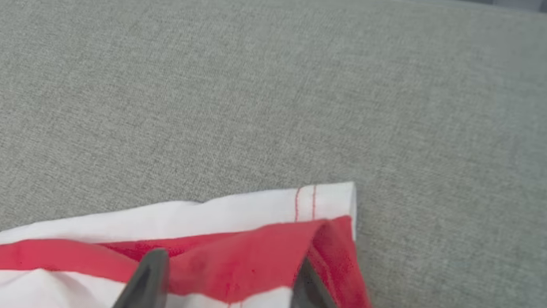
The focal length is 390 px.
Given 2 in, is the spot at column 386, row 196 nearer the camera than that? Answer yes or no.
no
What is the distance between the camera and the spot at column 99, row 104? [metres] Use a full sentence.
The distance between the lens and the spot at column 99, row 104 is 0.179 m.
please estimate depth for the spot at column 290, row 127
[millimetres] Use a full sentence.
The spot at column 290, row 127 appears at a camera distance of 153 mm.
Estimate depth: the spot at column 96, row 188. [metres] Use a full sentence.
The distance from the camera to the spot at column 96, row 188 is 0.160 m.
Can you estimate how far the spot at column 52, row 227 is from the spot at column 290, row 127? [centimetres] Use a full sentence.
The spot at column 290, row 127 and the spot at column 52, row 227 are 10.8 cm apart.
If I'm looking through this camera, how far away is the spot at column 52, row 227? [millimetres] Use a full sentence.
The spot at column 52, row 227 appears at a camera distance of 152 mm.
